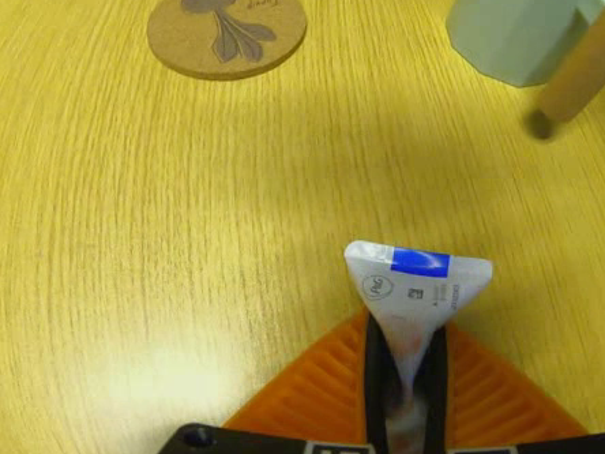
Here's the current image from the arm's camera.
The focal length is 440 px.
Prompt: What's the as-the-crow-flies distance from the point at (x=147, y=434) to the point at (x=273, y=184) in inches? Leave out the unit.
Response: 4.7

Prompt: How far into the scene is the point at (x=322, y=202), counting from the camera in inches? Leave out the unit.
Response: 6.6

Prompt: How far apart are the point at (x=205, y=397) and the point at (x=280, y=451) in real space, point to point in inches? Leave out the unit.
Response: 2.8

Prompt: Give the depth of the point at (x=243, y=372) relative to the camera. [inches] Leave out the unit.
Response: 5.7

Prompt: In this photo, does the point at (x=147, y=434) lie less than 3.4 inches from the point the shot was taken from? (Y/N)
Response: N

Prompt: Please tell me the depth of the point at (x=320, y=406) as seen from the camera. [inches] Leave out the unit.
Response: 3.9

